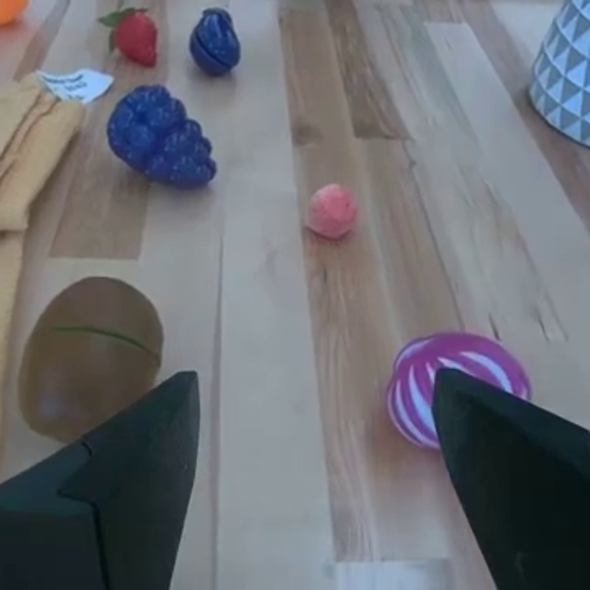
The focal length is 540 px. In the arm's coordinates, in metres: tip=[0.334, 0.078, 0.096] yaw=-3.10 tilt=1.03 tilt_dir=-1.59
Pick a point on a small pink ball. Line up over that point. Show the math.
Small pink ball: at (333, 208)
Where the gripper would land: (265, 539)
Error right in the image: about 0.034 m
Error up in the image: about 0.161 m
Image right, in the arm's axes = (cos(yaw), sin(yaw)) = (cos(-3.10), sin(-3.10)) = (-0.999, -0.042)
Image up, in the arm's axes = (-sin(yaw), cos(yaw)) = (0.042, -0.999)
Move = error right * image right + error up * image up = 0.034 * (-0.999, -0.042) + 0.161 * (0.042, -0.999) = (-0.027, -0.162) m
New position = tip + move = (0.334, 0.078) + (-0.027, -0.162) = (0.307, -0.084) m
Length of the move = sqrt((-0.027)^2 + (-0.162)^2) = 0.164 m
Lined up to begin with (within 0.02 m)? 0.164 >= 0.02, so no
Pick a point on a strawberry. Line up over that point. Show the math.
Strawberry: at (131, 33)
Where the gripper would land: (265, 539)
Error right in the image: about -0.098 m
Error up in the image: about 0.331 m
Image right, in the arm's axes = (cos(yaw), sin(yaw)) = (cos(-3.10), sin(-3.10)) = (-0.999, -0.042)
Image up, in the arm's axes = (-sin(yaw), cos(yaw)) = (0.042, -0.999)
Move = error right * image right + error up * image up = -0.098 * (-0.999, -0.042) + 0.331 * (0.042, -0.999) = (0.112, -0.327) m
New position = tip + move = (0.334, 0.078) + (0.112, -0.327) = (0.446, -0.249) m
Length of the move = sqrt(0.112^2 + (-0.327)^2) = 0.346 m
Lined up to begin with (within 0.02 m)? 0.346 >= 0.02, so no
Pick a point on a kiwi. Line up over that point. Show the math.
Kiwi: at (90, 354)
Where the gripper would land: (265, 539)
Error right in the image: about -0.067 m
Error up in the image: about 0.050 m
Image right, in the arm's axes = (cos(yaw), sin(yaw)) = (cos(-3.10), sin(-3.10)) = (-0.999, -0.042)
Image up, in the arm's axes = (-sin(yaw), cos(yaw)) = (0.042, -0.999)
Move = error right * image right + error up * image up = -0.067 * (-0.999, -0.042) + 0.050 * (0.042, -0.999) = (0.069, -0.047) m
New position = tip + move = (0.334, 0.078) + (0.069, -0.047) = (0.403, 0.031) m
Length of the move = sqrt(0.069^2 + (-0.047)^2) = 0.083 m
Lined up to begin with (within 0.02 m)? 0.083 >= 0.02, so no
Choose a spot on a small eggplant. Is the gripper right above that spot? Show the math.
Small eggplant: at (213, 40)
Where the gripper would land: (265, 539)
Error right in the image: about -0.040 m
Error up in the image: about 0.324 m
Image right, in the arm's axes = (cos(yaw), sin(yaw)) = (cos(-3.10), sin(-3.10)) = (-0.999, -0.042)
Image up, in the arm's axes = (-sin(yaw), cos(yaw)) = (0.042, -0.999)
Move = error right * image right + error up * image up = -0.040 * (-0.999, -0.042) + 0.324 * (0.042, -0.999) = (0.054, -0.322) m
New position = tip + move = (0.334, 0.078) + (0.054, -0.322) = (0.388, -0.244) m
Length of the move = sqrt(0.054^2 + (-0.322)^2) = 0.326 m
Lined up (within 0.02 m)? 0.326 >= 0.02, so no
